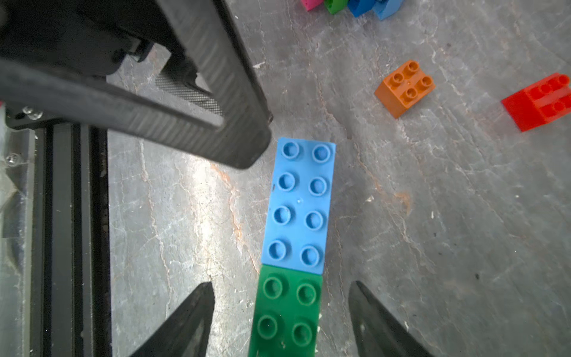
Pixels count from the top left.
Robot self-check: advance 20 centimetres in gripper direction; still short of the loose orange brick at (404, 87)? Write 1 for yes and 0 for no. 0
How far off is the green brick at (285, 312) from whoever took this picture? roughly 9.5 centimetres
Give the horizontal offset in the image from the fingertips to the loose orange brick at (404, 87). right: 10.5 centimetres
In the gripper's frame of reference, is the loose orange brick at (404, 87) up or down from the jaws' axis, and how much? up: 7.6 centimetres
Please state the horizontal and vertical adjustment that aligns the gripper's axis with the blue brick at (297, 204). right: 0.8 centimetres, up: 3.1 centimetres
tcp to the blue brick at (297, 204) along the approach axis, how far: roughly 2.4 centimetres
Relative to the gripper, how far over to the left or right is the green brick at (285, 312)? right: 0.2 centimetres
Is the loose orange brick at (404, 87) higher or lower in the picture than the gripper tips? higher
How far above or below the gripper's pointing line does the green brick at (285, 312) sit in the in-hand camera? down: 0.8 centimetres
